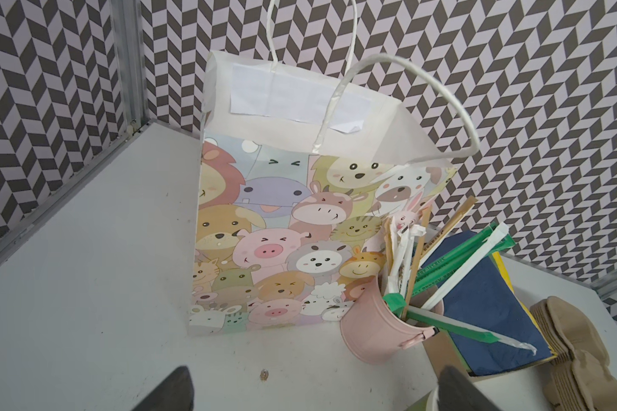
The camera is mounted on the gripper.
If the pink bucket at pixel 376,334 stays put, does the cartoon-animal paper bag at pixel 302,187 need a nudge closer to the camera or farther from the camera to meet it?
Farther
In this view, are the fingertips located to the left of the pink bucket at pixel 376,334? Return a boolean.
True
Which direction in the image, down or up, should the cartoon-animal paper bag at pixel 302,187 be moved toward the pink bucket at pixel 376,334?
Down
